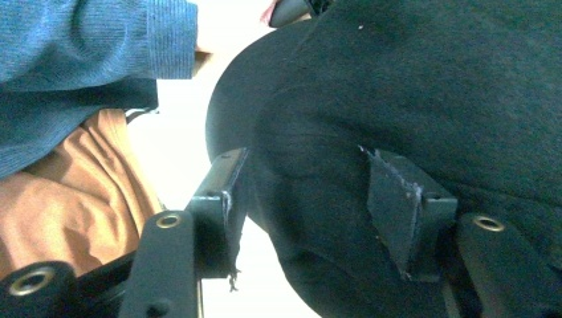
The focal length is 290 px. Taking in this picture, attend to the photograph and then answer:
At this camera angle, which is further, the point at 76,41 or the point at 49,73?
the point at 49,73

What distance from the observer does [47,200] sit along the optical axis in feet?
1.046

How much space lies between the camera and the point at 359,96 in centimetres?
11.9

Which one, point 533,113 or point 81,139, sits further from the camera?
point 81,139

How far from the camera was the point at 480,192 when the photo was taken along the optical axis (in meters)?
0.090

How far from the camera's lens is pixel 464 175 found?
92 mm

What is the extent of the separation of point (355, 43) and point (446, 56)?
0.038 meters

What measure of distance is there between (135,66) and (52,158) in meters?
0.167

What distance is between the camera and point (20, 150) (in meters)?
0.314

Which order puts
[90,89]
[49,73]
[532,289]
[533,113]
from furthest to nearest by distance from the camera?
[90,89], [49,73], [533,113], [532,289]

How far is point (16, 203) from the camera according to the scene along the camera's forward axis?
306 millimetres

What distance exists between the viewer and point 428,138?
0.323 ft

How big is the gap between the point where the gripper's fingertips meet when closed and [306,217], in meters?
0.031

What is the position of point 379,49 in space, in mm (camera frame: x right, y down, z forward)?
(46, -50, 132)

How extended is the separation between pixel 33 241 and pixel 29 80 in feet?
0.569

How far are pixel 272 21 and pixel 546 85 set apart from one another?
0.844 feet

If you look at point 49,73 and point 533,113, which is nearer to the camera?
point 533,113

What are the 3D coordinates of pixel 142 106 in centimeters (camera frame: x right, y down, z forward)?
(-20.3, -7.7, 42.2)

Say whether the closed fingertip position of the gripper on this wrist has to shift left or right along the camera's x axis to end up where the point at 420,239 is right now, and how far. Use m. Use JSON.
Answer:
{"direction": "right", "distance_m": 0.028}

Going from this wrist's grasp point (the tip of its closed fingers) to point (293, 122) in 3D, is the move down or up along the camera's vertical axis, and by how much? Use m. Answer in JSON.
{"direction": "up", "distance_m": 0.024}

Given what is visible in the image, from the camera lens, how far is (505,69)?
111 millimetres

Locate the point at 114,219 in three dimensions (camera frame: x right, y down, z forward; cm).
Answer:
(-20.3, 7.4, 35.1)

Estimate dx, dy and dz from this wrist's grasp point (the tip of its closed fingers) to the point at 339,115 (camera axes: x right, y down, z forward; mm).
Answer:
(17, -25, 11)

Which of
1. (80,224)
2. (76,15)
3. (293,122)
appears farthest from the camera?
(80,224)

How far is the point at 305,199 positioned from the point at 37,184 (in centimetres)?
33.8

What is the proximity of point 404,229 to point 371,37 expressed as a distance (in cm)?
9.4

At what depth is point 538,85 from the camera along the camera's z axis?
88 mm
